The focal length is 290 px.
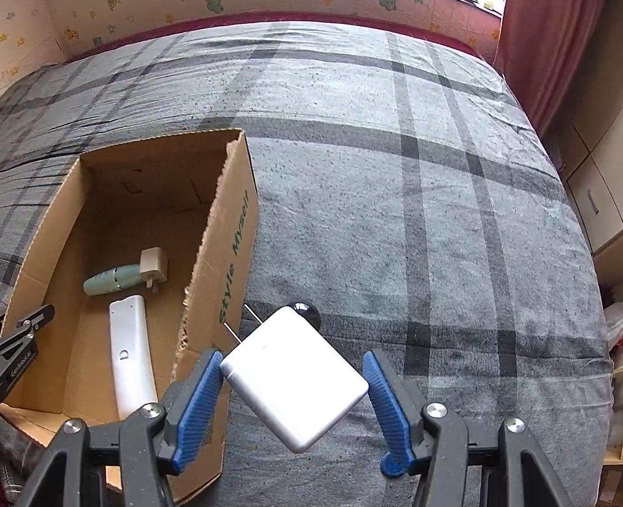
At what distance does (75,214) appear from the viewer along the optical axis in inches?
9.68

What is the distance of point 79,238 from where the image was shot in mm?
263

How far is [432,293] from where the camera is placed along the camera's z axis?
0.292m

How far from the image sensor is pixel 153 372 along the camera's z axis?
0.784 feet

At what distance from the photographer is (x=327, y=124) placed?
42.6cm

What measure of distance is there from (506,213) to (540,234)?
0.068 metres

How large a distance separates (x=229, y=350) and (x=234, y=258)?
0.257 feet

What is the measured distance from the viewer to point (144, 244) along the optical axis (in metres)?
0.312

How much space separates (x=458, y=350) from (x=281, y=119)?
40.8 centimetres

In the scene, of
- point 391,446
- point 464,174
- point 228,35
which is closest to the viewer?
point 391,446

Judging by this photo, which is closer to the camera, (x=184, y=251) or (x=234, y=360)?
(x=234, y=360)

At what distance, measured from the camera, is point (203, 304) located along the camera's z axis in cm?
17.5

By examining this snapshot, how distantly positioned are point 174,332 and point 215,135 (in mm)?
198

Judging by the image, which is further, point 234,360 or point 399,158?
point 399,158

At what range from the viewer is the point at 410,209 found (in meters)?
0.348

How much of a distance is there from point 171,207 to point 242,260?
0.143 metres

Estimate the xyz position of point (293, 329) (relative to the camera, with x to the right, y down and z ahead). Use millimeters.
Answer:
(-7, 31, 115)

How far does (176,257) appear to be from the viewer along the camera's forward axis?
304 mm

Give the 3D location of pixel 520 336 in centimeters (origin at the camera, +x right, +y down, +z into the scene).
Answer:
(25.0, 9.0, 26.6)

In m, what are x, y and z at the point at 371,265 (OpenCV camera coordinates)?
(0.064, 0.013, 0.307)

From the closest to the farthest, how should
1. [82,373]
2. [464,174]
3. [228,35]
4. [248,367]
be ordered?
[248,367]
[82,373]
[464,174]
[228,35]

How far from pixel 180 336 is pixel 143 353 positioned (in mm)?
131
